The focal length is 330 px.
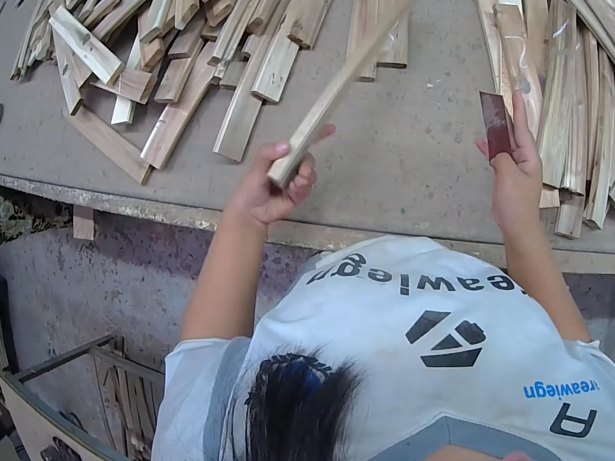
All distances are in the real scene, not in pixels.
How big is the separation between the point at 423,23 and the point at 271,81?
0.287 metres

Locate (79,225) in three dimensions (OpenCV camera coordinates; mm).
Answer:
(-622, -2, 744)

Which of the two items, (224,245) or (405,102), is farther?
(405,102)

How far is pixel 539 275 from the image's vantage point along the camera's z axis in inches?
11.95

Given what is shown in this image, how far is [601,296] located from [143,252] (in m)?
2.283

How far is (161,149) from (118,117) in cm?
14.0

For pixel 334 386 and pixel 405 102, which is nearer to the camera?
pixel 334 386

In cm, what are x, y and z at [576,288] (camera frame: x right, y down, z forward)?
(122.7, 30.3, 116.4)

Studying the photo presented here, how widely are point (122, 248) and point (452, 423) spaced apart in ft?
5.628

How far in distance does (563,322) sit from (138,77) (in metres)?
0.724

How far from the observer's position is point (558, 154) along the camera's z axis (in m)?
0.378

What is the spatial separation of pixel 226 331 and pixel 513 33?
2.072ft

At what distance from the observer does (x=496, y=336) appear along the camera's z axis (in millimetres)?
215

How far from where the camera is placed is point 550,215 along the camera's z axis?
0.453 meters

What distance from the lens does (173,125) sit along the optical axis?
52.3 cm

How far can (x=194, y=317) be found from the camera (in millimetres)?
386

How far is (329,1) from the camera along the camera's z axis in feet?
1.651

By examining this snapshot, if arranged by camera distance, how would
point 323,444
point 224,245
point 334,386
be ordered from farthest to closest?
point 224,245 → point 334,386 → point 323,444

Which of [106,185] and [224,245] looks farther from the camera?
[106,185]

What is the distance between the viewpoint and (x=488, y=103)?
322mm

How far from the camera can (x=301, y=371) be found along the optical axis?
207mm

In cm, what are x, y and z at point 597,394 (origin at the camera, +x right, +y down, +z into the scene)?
(20.5, 13.2, 15.4)

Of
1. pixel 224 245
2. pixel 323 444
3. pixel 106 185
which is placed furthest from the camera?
pixel 106 185
